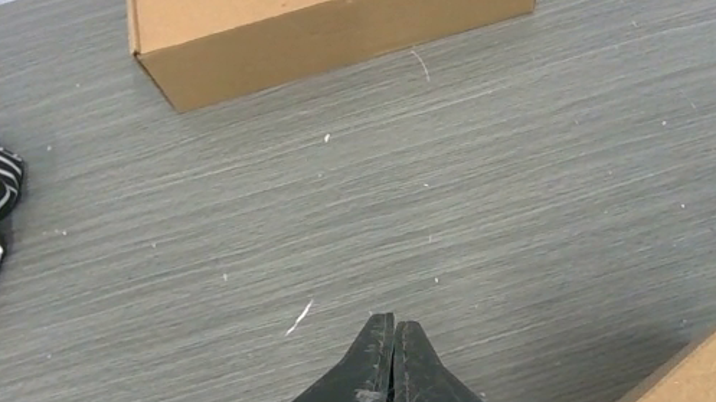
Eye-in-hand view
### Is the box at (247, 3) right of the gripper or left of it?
left

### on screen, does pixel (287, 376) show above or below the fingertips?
below

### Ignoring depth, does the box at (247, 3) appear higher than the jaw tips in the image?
yes

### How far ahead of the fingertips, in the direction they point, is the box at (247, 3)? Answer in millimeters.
258 millimeters

